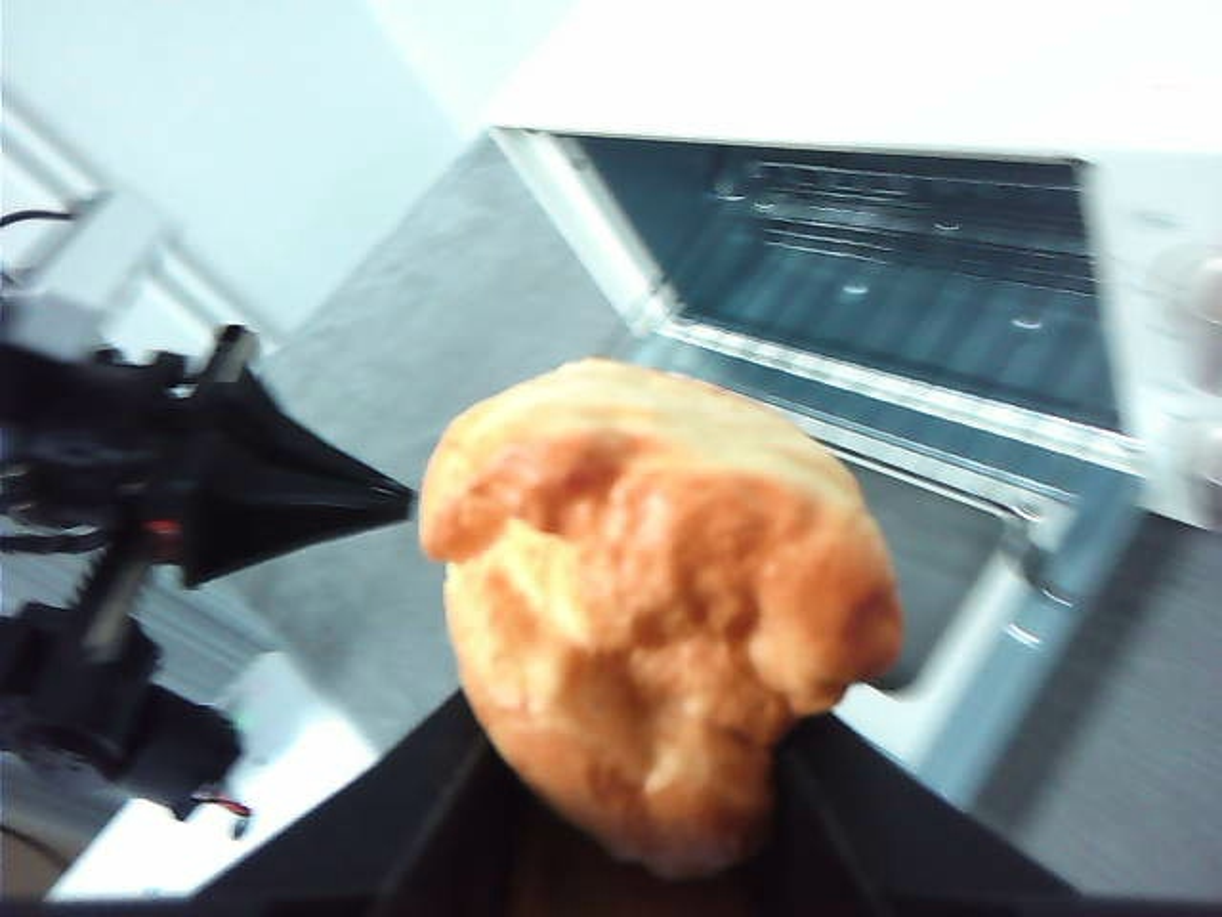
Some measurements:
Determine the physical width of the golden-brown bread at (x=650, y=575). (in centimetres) I'd say 4.7 cm.
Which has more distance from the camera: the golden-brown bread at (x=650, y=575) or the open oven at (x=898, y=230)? The open oven, it's more distant.
